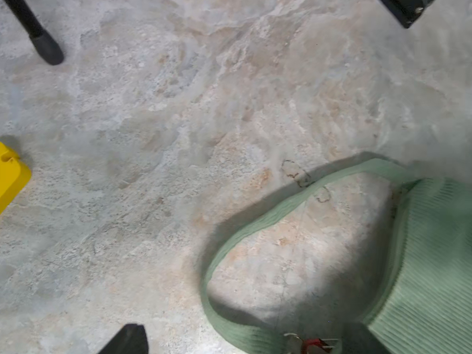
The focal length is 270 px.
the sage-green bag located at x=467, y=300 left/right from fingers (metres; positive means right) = 0.183
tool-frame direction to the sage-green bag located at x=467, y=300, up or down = down
